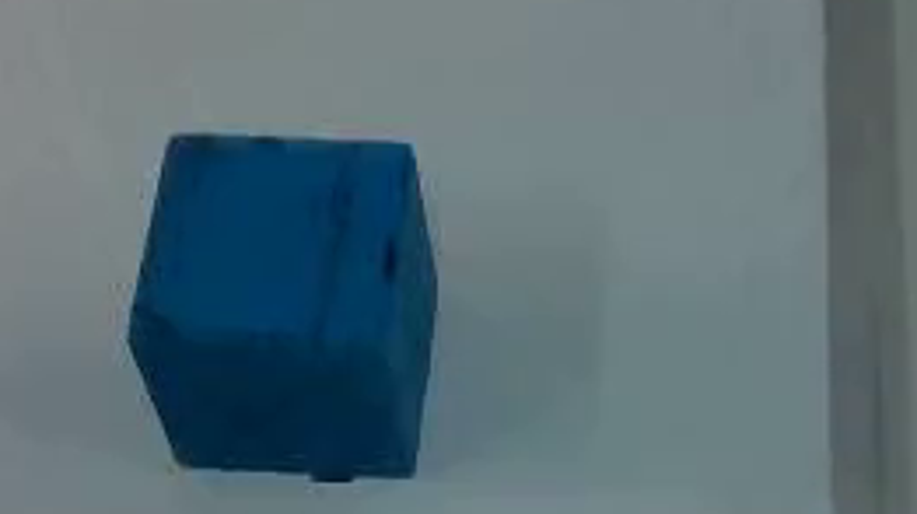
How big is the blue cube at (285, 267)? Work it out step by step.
Real size: about 6.6 cm
Endpoints: (275, 471), (292, 143)
Size in pixels = sqrt((292 - 275)^2 + (471 - 143)^2) = 328 px
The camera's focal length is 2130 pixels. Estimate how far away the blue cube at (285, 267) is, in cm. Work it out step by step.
Distance from the camera = focal length * real size / size in pixels = 2130 * 6.6 / 328 = 42.9 cm
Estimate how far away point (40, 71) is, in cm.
49.5
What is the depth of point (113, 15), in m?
0.503
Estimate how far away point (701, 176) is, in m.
0.473
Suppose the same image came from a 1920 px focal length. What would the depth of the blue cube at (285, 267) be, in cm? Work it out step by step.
Distance from the camera = focal length * real size / size in pixels = 1920 * 6.6 / 328 = 38.6 cm
